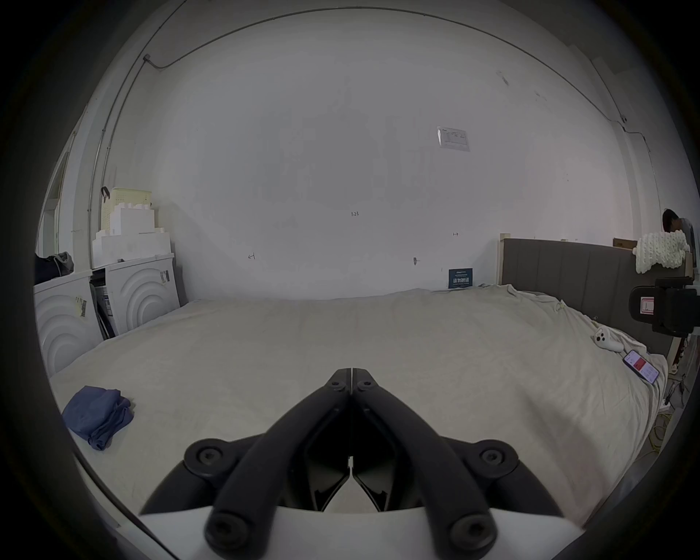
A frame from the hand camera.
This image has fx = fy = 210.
pixel x=522, y=221 z-depth: 1109 millimetres
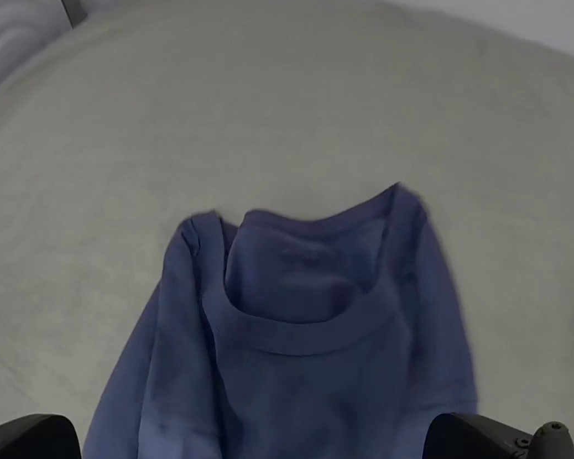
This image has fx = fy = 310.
pixel x=136, y=68 z-depth: 381 millimetres
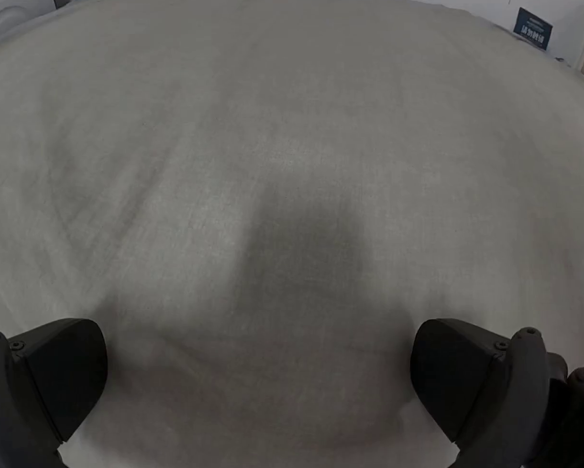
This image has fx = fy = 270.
pixel x=305, y=28 z-depth: 230 millimetres
